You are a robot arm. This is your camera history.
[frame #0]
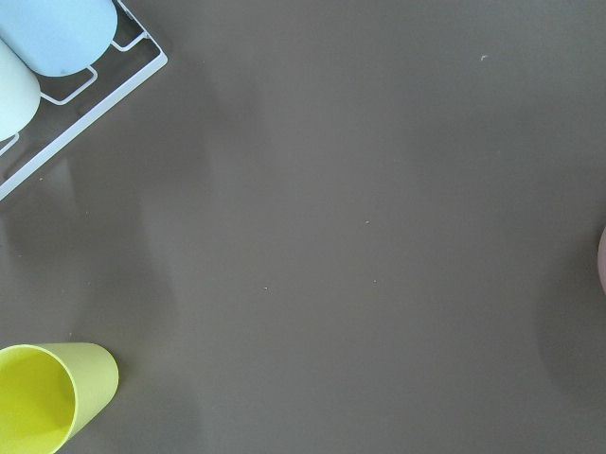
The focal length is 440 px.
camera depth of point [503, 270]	359 mm.
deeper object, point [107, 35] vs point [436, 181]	Point [436, 181].
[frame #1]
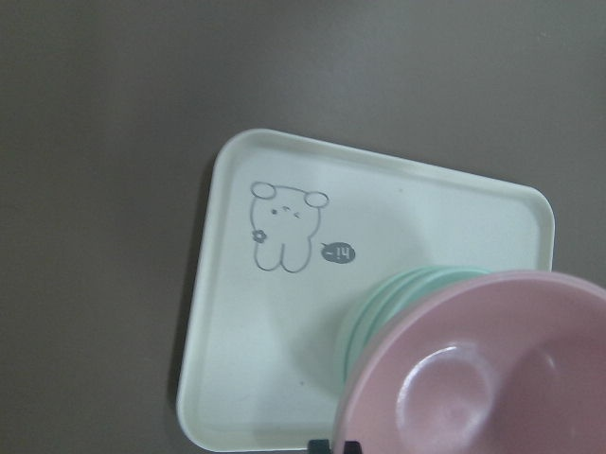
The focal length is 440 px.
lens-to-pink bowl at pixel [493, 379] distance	239 mm.
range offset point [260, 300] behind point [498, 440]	62 mm.
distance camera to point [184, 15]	293 mm.
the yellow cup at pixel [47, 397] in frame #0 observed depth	341 mm.
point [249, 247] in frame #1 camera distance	299 mm.
